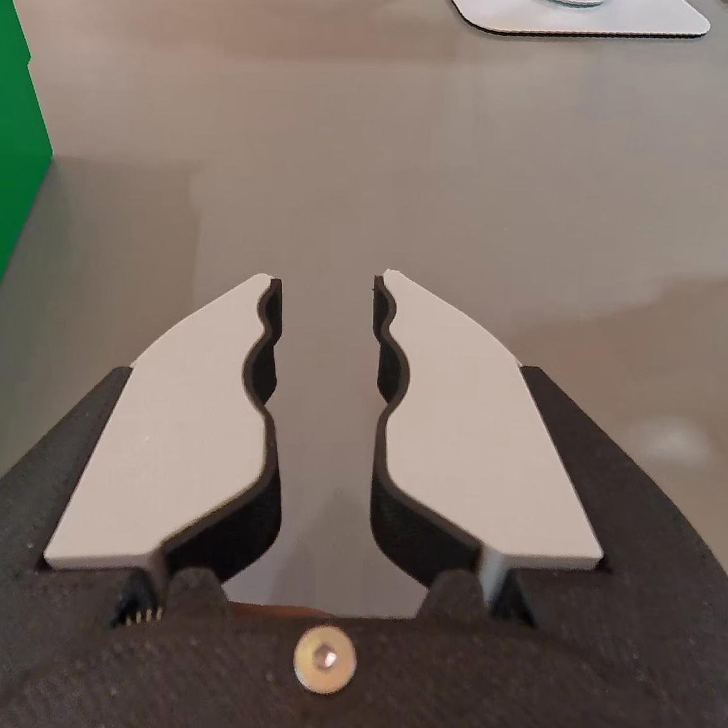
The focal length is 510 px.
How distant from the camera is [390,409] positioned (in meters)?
0.095

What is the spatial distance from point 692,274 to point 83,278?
0.302 metres

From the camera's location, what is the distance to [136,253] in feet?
0.750

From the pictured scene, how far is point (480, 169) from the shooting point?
295 millimetres

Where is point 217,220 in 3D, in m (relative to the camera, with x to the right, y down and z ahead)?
(-0.075, -0.075, 0.246)

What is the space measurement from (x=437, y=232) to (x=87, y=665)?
243 mm

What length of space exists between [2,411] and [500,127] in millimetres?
313

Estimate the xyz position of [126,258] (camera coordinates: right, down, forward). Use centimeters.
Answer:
(-11.2, -5.1, 22.6)

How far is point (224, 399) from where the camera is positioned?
0.281 feet

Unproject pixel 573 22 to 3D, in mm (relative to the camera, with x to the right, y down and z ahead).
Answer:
(171, -285, 402)

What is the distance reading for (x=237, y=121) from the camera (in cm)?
28.7

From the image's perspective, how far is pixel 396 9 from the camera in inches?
15.20

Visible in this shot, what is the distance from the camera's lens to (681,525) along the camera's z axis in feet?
0.236

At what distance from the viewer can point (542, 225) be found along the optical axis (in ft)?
0.907

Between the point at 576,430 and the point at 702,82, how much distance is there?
0.438 metres

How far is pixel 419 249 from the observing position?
0.255m
